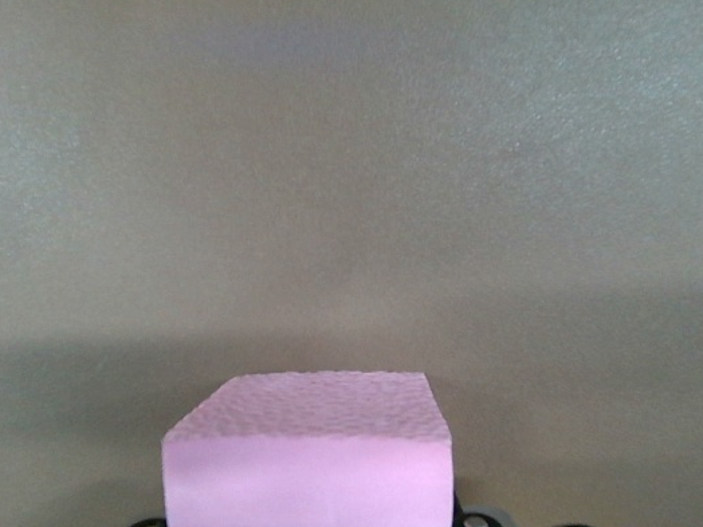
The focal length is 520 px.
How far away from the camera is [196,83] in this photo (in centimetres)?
16.1

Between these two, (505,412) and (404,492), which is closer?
(404,492)

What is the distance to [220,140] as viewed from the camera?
16.1cm

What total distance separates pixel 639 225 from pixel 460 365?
0.224ft

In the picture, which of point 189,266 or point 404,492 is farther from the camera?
point 189,266

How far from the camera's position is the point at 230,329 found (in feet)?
0.541

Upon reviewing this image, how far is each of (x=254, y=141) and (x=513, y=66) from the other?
8.1cm

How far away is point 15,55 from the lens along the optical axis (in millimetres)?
164

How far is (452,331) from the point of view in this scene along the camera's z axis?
16.0 cm

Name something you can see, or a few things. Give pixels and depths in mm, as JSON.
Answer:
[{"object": "pink block", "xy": [309, 457], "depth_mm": 101}]

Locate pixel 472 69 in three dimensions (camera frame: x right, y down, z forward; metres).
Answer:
(0.036, -0.058, 0.155)

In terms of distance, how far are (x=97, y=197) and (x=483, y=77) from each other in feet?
0.409

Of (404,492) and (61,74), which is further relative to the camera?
(61,74)

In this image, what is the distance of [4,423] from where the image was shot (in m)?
0.172

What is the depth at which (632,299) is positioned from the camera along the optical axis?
0.156 meters

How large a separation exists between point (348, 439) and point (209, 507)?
0.031 metres

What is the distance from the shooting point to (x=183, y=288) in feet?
0.542

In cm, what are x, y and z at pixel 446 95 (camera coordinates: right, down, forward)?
(2.8, -5.0, 15.6)
